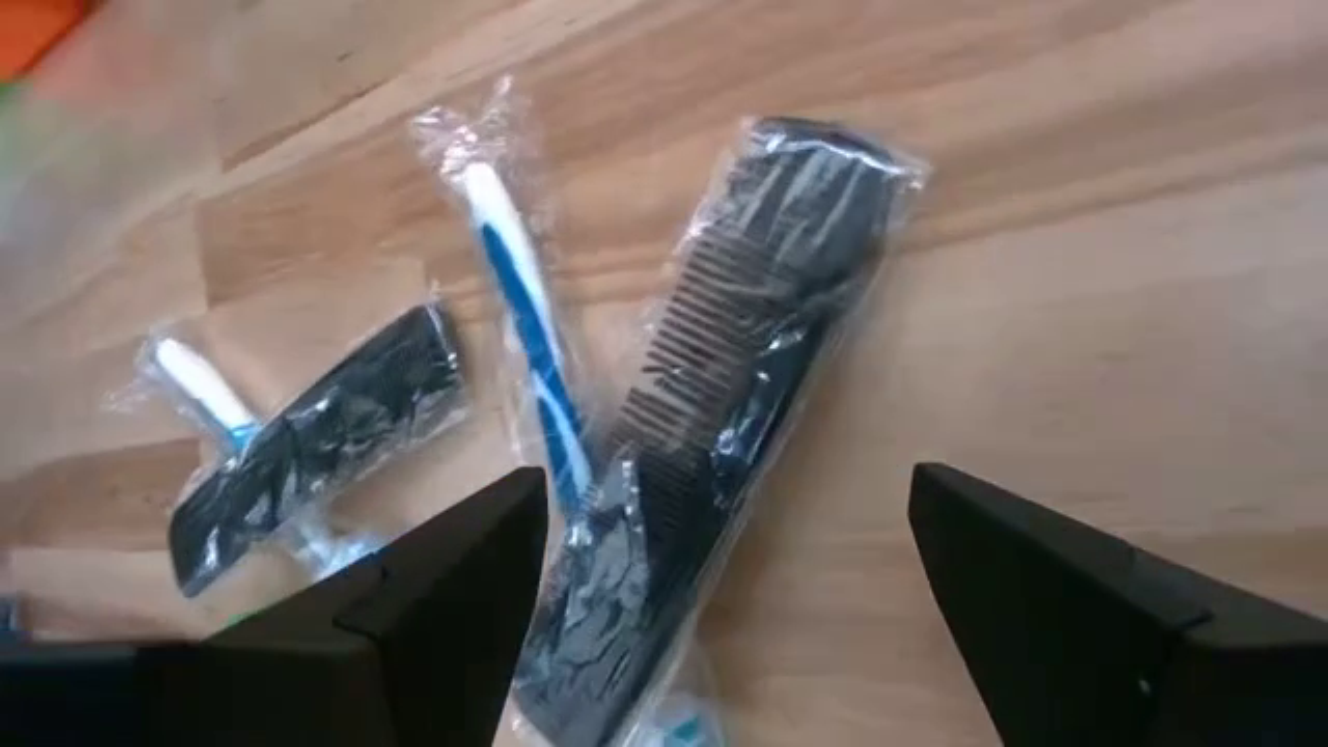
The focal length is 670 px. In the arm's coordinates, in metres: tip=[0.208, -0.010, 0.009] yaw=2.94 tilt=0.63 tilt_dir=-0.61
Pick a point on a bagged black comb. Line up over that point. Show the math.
Bagged black comb: at (716, 467)
Spot straight below the gripper: (805, 455)
Offset right in the picture ≈ -0.013 m
Offset up in the picture ≈ -0.002 m
Picture right, in the arm's axes = (cos(yaw), sin(yaw)) = (cos(2.94), sin(2.94)) = (-0.980, 0.200)
Picture up, in the arm's axes = (-sin(yaw), cos(yaw)) = (-0.200, -0.980)
Move = offset right * picture right + offset up * picture up = -0.013 * (-0.980, 0.200) + (-0.002) * (-0.200, -0.980) = (0.013, -0.001) m
Goal = tip + move = (0.208, -0.010) + (0.013, -0.001) = (0.221, -0.011) m
Distance to move = sqrt(0.013^2 + (-0.001)^2) = 0.013 m
Lined up before moving (within 0.02 m)? 0.013 < 0.02, so yes
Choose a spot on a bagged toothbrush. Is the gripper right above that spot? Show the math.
Bagged toothbrush: at (523, 312)
Spot straight below the gripper: (805, 455)
Offset right in the picture ≈ -0.067 m
Offset up in the picture ≈ 0.027 m
Picture right, in the arm's axes = (cos(yaw), sin(yaw)) = (cos(2.94), sin(2.94)) = (-0.980, 0.200)
Picture up, in the arm's axes = (-sin(yaw), cos(yaw)) = (-0.200, -0.980)
Move = offset right * picture right + offset up * picture up = -0.067 * (-0.980, 0.200) + 0.027 * (-0.200, -0.980) = (0.060, -0.040) m
Goal = tip + move = (0.208, -0.010) + (0.060, -0.040) = (0.268, -0.050) m
Distance to move = sqrt(0.060^2 + (-0.040)^2) = 0.072 m
Lined up (within 0.02 m)? 0.072 >= 0.02, so no
